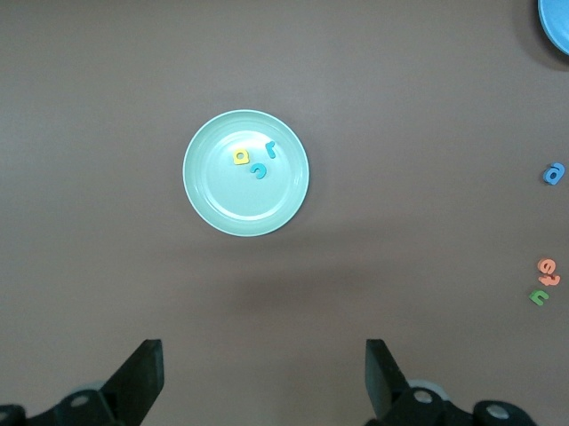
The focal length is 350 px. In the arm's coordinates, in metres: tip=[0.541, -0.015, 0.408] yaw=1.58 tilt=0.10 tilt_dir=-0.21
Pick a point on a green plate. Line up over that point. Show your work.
Green plate: pixel (250, 199)
Going straight down, the gripper lands at: (286, 209)
Offset right in the image ~ -0.059 m
Offset up in the image ~ 0.016 m
Image right, in the arm's axes = (cos(yaw), sin(yaw)) = (cos(1.58), sin(1.58)) = (-0.009, 1.000)
Image up, in the arm's axes = (-sin(yaw), cos(yaw)) = (-1.000, -0.009)
Move = offset right * image right + offset up * image up = -0.059 * (-0.009, 1.000) + 0.016 * (-1.000, -0.009) = (-0.015, -0.059) m
New position = tip + move = (0.541, -0.015) + (-0.015, -0.059) = (0.526, -0.074) m
Distance to move = sqrt((-0.015)**2 + (-0.059)**2) = 0.061 m
Already lined up (within 0.02 m)? 0.061 >= 0.02, so no
